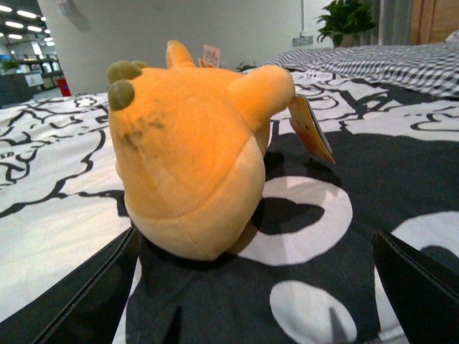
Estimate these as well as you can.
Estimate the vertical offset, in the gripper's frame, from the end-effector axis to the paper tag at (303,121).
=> 0.8 inches down
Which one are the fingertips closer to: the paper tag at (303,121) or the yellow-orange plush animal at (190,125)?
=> the yellow-orange plush animal
